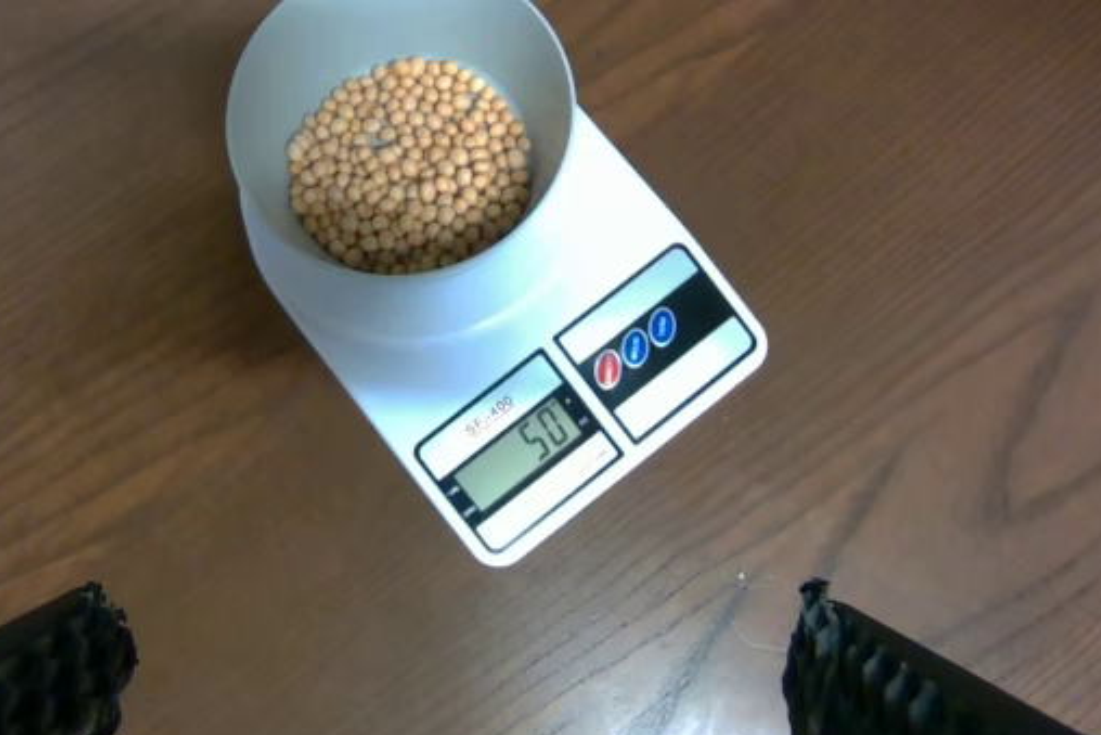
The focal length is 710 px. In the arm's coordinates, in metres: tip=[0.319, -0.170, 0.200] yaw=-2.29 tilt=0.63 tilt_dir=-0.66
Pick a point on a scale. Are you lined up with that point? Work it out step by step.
Scale: pixel (527, 360)
Going straight down, the gripper lands at: (478, 558)
Error right in the image ≈ 0.019 m
Error up in the image ≈ 0.079 m
Image right, in the arm's axes = (cos(yaw), sin(yaw)) = (cos(-2.29), sin(-2.29)) = (-0.659, -0.752)
Image up, in the arm's axes = (-sin(yaw), cos(yaw)) = (0.752, -0.659)
Move = error right × image right + error up × image up = 0.019 × (-0.659, -0.752) + 0.079 × (0.752, -0.659) = (0.047, -0.066) m
New position = tip + move = (0.319, -0.170) + (0.047, -0.066) = (0.366, -0.236) m
Distance to move = √(0.047² + (-0.066)²) = 0.081 m
Lined up (within 0.02 m)? 0.081 ≥ 0.02, so no
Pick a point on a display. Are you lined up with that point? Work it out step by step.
Display: pixel (547, 432)
Going straight down, the gripper lands at: (478, 558)
Error right in the image ≈ 0.027 m
Error up in the image ≈ 0.051 m
Image right, in the arm's axes = (cos(yaw), sin(yaw)) = (cos(-2.29), sin(-2.29)) = (-0.659, -0.752)
Image up, in the arm's axes = (-sin(yaw), cos(yaw)) = (0.752, -0.659)
Move = error right × image right + error up × image up = 0.027 × (-0.659, -0.752) + 0.051 × (0.752, -0.659) = (0.021, -0.054) m
New position = tip + move = (0.319, -0.170) + (0.021, -0.054) = (0.340, -0.224) m
Distance to move = √(0.021² + (-0.054)²) = 0.058 m
Lined up (within 0.02 m)? 0.058 ≥ 0.02, so no
